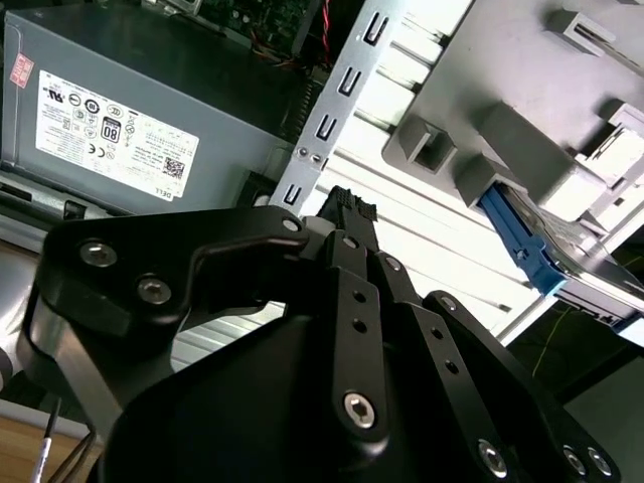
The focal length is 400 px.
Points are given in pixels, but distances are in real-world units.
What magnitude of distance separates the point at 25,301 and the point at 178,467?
1.570 feet

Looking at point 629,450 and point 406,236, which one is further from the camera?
point 629,450

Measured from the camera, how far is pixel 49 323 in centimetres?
7.2

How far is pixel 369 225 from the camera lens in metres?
0.15

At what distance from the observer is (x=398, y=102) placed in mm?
337

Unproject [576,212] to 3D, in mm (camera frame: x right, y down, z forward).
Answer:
(147, -15, 227)

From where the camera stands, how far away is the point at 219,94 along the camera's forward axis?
0.677 ft

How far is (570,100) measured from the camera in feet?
1.06

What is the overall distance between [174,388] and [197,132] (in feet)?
0.53

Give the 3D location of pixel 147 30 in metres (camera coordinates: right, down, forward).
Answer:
(-0.102, -0.123, 0.233)

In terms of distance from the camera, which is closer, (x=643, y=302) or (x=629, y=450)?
(x=643, y=302)

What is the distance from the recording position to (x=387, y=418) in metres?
0.07

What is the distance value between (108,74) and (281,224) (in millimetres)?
135

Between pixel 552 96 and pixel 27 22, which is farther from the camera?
pixel 552 96

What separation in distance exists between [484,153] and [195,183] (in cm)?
25.8

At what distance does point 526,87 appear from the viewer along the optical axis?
12.59 inches

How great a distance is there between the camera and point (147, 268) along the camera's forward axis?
0.08 m

